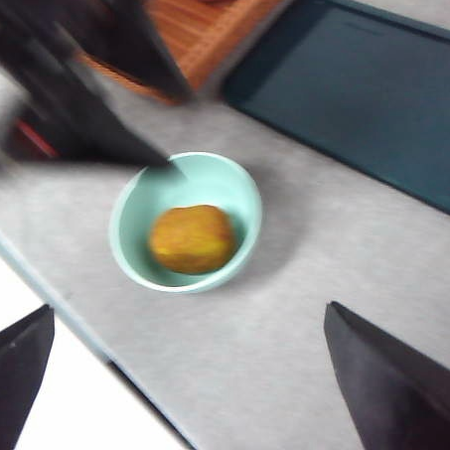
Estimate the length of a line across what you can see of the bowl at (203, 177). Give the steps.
True size ~ 12.6 cm
Opposite edges: (110, 222), (260, 222)
Size in pixels = 260 - 110 = 150 px
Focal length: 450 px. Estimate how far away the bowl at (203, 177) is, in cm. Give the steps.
Depth = focal length * true size / size in pixels = 450 * 12.6 / 150 = 37.8 cm
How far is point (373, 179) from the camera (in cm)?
37.6
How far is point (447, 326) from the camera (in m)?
0.314
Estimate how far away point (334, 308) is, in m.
0.117
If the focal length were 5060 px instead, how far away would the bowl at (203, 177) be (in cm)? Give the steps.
Depth = focal length * true size / size in pixels = 5060 * 12.6 / 150 = 425.0 cm
